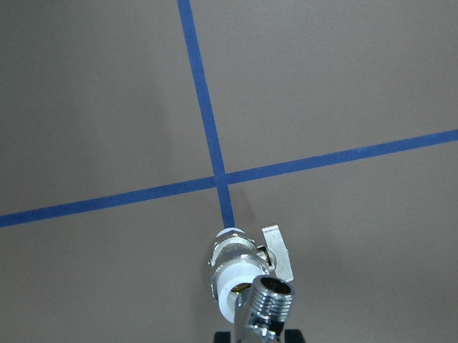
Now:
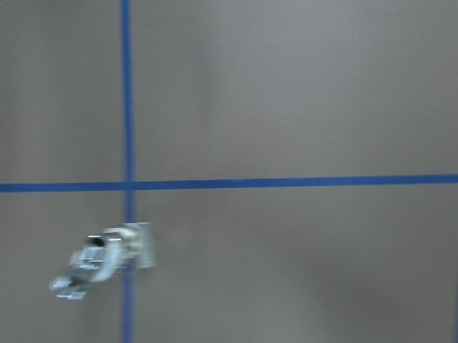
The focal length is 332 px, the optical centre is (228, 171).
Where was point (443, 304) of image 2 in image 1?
out of view
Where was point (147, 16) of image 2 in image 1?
out of view
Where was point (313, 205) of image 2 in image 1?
[429, 170]
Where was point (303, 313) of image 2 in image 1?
[425, 299]
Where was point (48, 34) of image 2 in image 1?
out of view
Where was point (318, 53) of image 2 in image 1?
out of view
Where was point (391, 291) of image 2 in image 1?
out of view
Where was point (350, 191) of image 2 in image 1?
out of view
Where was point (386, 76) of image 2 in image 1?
out of view
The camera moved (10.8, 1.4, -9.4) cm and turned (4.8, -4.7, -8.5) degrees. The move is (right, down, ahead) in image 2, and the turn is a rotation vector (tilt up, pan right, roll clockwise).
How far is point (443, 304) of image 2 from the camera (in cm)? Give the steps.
Same point in image 1: out of view, so can't triangulate
Depth ≈ 38.1 cm
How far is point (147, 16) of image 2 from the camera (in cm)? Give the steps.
Same point in image 1: out of view, so can't triangulate
Depth ≈ 37.6 cm
